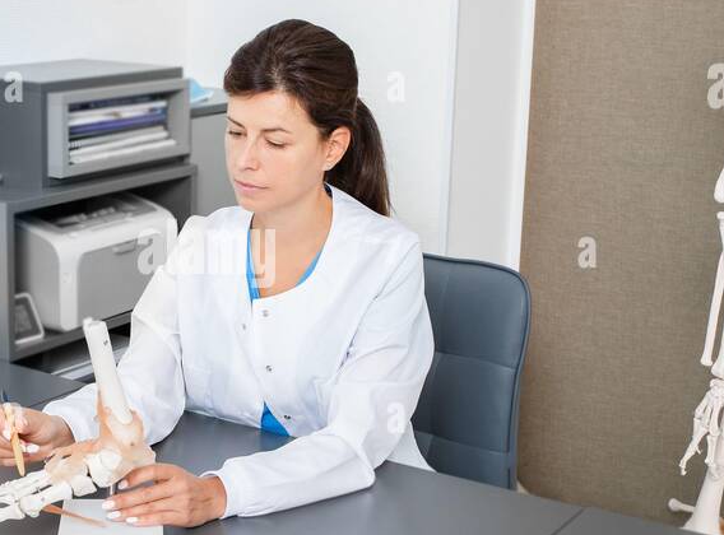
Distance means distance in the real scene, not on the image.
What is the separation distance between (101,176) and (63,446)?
3.18 feet

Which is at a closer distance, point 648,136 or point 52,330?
point 52,330

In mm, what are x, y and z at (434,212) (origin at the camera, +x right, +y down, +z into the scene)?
(168, -131, 3291)

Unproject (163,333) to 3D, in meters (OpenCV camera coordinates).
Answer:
(-0.34, 0.11, 2.34)

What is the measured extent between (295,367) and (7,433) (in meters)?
0.55

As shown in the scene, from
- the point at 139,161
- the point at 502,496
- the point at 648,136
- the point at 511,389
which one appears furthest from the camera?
the point at 648,136

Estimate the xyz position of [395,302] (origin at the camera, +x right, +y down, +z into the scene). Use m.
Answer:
(0.05, 0.06, 2.25)

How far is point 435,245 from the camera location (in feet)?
10.9

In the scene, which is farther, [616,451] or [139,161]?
[616,451]

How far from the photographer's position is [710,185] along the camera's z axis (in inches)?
134

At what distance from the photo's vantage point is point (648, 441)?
356cm

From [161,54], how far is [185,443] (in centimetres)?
156

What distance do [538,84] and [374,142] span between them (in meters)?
1.23

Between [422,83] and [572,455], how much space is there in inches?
43.3

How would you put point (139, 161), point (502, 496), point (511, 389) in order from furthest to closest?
point (139, 161), point (511, 389), point (502, 496)

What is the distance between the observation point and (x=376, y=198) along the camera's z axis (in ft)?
8.26

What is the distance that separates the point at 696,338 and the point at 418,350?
1391 millimetres

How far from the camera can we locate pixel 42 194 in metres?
2.71

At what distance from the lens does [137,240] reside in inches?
115

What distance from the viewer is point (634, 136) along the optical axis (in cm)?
348

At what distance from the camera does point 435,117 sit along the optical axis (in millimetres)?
3249

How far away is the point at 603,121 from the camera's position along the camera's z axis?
11.5ft

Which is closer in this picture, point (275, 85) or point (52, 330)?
point (275, 85)
